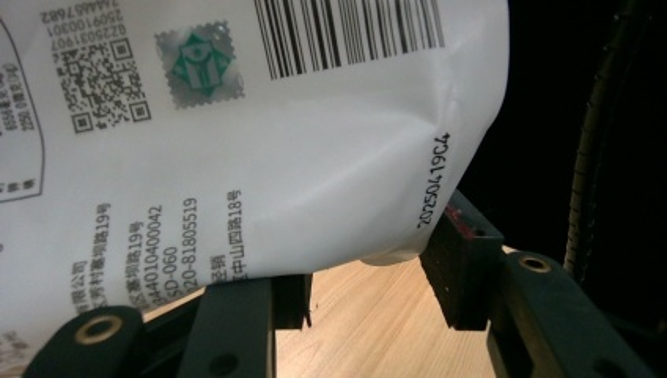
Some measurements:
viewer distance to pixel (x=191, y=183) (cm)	6.3
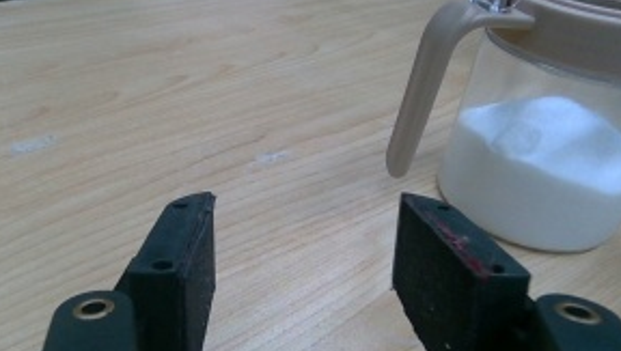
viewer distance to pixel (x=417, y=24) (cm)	45.0
